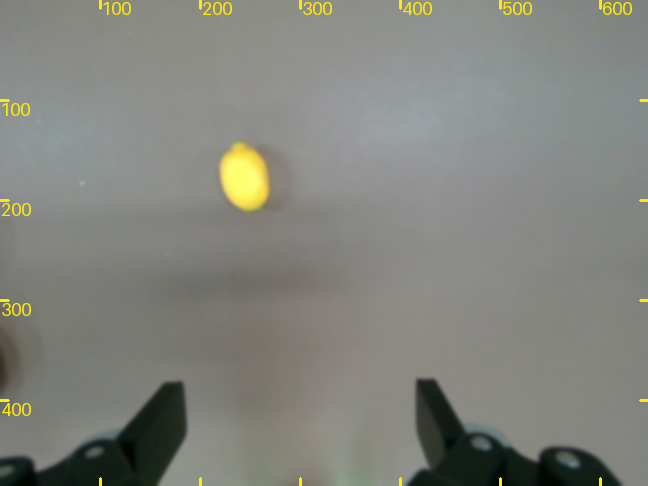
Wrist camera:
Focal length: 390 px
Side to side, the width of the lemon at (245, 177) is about 6.2cm.
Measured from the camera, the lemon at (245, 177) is 50.2cm away.
